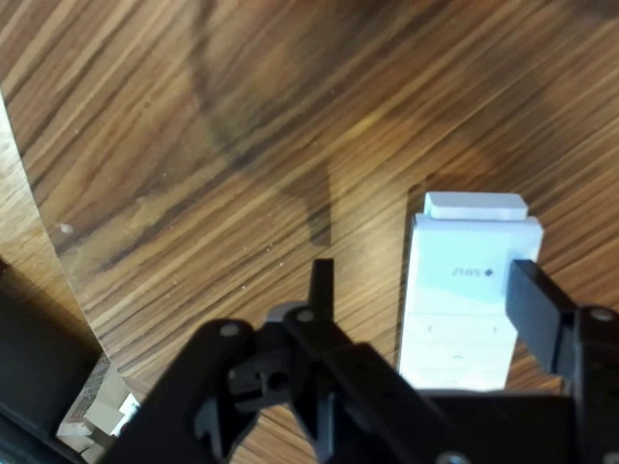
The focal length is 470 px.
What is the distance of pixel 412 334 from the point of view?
0.184 m

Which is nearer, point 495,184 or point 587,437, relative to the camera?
point 587,437

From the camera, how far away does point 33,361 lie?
125.4 cm

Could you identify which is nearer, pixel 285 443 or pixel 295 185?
pixel 295 185

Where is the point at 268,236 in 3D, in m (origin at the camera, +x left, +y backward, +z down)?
(0.016, -0.185, 0.002)

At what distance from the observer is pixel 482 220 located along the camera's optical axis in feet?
0.528

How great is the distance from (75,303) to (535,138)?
1.479 metres

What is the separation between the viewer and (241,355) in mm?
108

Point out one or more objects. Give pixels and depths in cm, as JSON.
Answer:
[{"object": "white remote", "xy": [459, 297], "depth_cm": 17.0}]

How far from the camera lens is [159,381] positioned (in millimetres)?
99

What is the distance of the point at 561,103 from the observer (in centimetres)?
15.3

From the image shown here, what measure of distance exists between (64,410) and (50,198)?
1.265 meters

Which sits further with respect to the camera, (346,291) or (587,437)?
(346,291)

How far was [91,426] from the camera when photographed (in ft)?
3.856

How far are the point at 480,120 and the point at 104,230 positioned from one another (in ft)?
0.482

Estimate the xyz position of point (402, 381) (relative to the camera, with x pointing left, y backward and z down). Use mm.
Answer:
(-18, -89, 29)

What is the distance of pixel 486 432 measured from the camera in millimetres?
84
